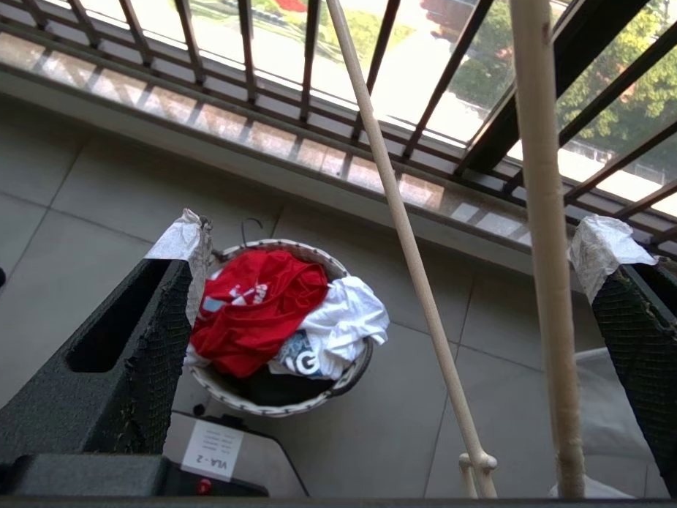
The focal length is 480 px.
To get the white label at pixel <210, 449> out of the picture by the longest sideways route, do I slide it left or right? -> Right
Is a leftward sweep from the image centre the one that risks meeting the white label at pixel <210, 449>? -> Yes
